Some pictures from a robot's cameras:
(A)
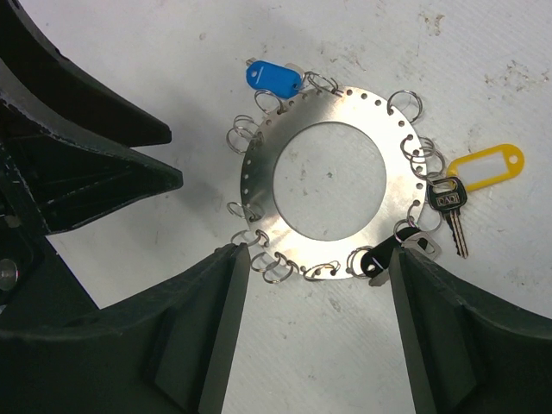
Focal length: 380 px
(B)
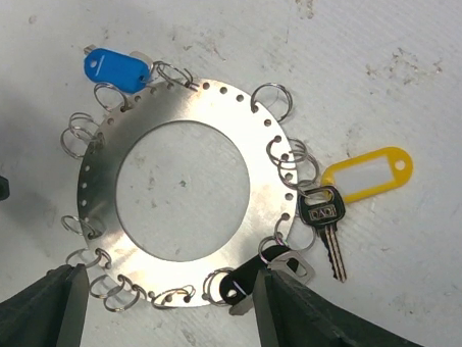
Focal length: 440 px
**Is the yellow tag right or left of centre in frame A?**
Right.

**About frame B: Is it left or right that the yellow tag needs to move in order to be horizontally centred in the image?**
Left.

